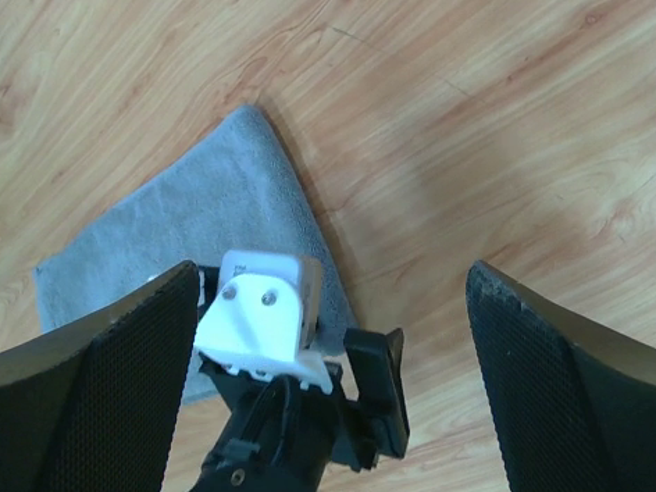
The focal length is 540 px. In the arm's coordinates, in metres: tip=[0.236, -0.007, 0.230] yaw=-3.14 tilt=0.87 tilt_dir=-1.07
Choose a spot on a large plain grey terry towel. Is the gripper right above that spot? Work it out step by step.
Large plain grey terry towel: pixel (234, 193)
Going straight down, the gripper lands at: (509, 193)
Offset right in the image ≈ -0.207 m
Offset up in the image ≈ -0.011 m
Image right, in the arm's axes = (cos(yaw), sin(yaw)) = (cos(-3.14), sin(-3.14)) = (-1.000, -0.002)
Image up, in the arm's axes = (-sin(yaw), cos(yaw)) = (0.002, -1.000)
Move = offset right · image right + offset up · image up = -0.207 · (-1.000, -0.002) + (-0.011) · (0.002, -1.000) = (0.207, 0.011) m
New position = tip + move = (0.236, -0.007) + (0.207, 0.011) = (0.443, 0.004) m
Length of the move = √(0.207² + 0.011²) = 0.207 m
Lined up (within 0.02 m)? 0.207 ≥ 0.02, so no
